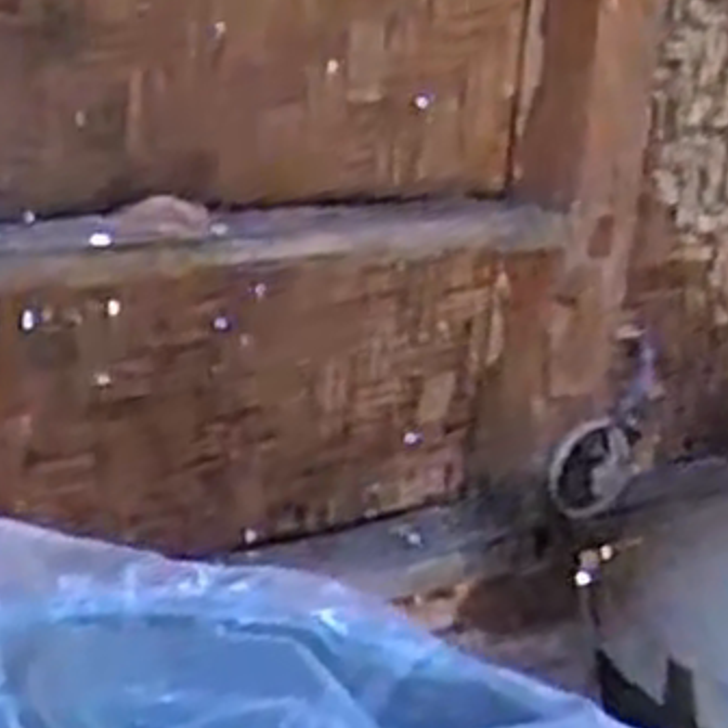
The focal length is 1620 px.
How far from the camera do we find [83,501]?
1221 mm

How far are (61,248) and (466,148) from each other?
434 millimetres

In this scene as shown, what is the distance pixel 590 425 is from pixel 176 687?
0.775 m

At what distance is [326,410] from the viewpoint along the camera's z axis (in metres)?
1.363

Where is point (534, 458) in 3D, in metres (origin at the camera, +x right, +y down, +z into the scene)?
(0.150, 0.082, 1.443)

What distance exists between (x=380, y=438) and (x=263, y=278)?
24.1 centimetres

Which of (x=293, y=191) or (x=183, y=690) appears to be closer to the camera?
(x=183, y=690)

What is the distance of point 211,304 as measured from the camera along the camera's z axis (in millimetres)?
1235

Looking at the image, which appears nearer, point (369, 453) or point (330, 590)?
point (330, 590)

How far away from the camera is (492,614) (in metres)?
1.504

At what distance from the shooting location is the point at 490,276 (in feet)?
4.566

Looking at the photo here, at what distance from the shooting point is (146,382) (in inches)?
48.30

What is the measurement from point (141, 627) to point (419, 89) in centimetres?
68.5

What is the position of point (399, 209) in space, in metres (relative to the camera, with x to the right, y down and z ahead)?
(0.030, -0.129, 1.348)

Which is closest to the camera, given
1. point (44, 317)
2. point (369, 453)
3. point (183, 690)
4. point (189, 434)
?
point (183, 690)

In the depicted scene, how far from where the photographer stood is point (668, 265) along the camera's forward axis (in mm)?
1586

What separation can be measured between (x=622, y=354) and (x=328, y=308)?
37.4 cm

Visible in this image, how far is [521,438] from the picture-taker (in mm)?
1448

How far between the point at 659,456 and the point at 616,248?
0.318 meters

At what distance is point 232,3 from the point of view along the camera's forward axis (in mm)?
1181

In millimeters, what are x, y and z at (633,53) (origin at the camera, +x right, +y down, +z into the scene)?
(216, -248, 1286)

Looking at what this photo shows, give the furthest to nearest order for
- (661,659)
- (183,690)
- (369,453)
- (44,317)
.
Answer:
(369,453), (44,317), (661,659), (183,690)

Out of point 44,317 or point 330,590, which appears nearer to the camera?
point 330,590
